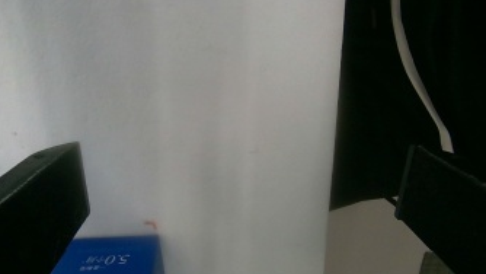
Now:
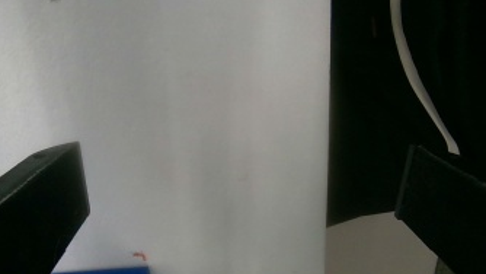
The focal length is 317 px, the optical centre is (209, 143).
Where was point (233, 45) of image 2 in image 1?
[252, 21]
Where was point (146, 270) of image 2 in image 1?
[156, 238]
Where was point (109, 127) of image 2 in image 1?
[129, 96]
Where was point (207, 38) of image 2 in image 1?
[228, 13]
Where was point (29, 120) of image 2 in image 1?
[52, 86]
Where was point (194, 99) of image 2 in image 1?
[212, 72]
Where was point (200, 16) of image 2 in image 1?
out of view
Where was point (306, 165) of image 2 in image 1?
[314, 141]
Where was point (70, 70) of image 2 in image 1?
[95, 39]
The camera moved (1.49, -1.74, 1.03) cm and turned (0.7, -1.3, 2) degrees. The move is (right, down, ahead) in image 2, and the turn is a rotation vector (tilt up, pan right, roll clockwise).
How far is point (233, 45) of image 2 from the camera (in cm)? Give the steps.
Match in image 1: (252, 21)
Lens distortion: small
With the camera's turn undone = (252, 21) rotated by (-0.7, 1.3, -2) degrees = (255, 23)
Parallax in x = 255 - 233 = 22 px
Pixels from centre = 255 - 209 = 46 px
Depth = (focal length × move right - pixels from centre × move ahead) / parallax = (317 × 1.49 - 46 × 1.03) / 22 = (472.33 - 47.38) / 22 = 424.95 / 22 = 19.3 cm
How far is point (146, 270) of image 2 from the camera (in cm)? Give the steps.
Match in image 1: (156, 238)
Lens distortion: small
With the camera's turn undone = (156, 238) rotated by (-0.7, 1.3, -2) degrees = (167, 244)
Parallax in y = 244 - 270 = -26 px
Pixels from centre = 244 - 143 = 101 px
Depth = (focal length × move down - pixels from centre × move ahead) / parallax = (317 × (-1.74) - 101 × 1.03) / (-26) = (-551.58 - 104.03) / (-26) = -655.61 / (-26) = 25.2 cm
